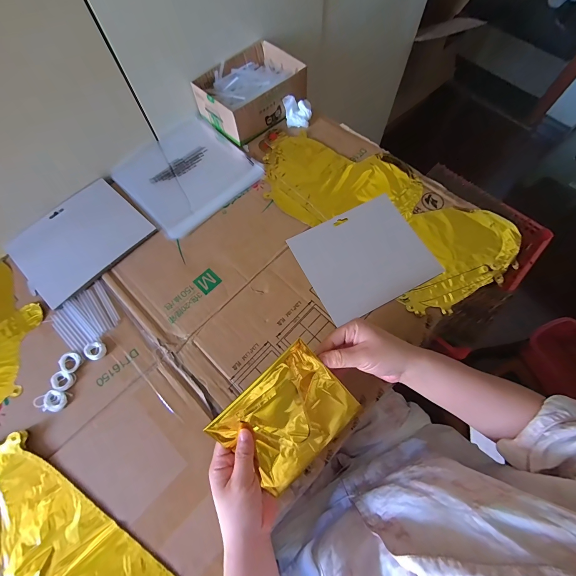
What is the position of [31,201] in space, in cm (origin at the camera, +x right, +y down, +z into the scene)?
(-44.1, -14.8, 50.1)

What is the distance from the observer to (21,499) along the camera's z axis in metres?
0.349

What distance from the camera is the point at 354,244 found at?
483 mm

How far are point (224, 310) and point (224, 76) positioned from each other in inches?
18.20

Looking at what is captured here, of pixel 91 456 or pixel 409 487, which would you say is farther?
pixel 91 456

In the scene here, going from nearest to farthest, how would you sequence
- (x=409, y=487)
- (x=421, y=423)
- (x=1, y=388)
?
(x=409, y=487) < (x=1, y=388) < (x=421, y=423)

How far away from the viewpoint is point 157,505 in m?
0.351

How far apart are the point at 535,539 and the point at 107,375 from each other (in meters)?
0.476

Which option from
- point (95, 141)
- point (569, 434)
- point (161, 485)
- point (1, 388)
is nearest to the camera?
point (569, 434)

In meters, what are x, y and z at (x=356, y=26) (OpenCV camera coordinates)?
(0.267, -1.014, 1.129)

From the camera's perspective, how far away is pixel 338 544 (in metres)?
0.315

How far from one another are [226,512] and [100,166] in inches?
24.86

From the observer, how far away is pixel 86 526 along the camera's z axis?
0.341m

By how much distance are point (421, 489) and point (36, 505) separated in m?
0.446

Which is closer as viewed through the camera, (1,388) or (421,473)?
(421,473)

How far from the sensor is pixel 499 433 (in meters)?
0.341

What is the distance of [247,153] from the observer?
560 millimetres

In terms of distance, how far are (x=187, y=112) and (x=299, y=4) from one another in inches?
12.32

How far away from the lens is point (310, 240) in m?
0.480

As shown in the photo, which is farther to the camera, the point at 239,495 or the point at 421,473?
the point at 421,473

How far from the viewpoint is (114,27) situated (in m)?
0.522

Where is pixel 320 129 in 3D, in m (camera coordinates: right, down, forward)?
(0.064, -0.316, 0.580)

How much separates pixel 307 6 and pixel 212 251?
22.15 inches
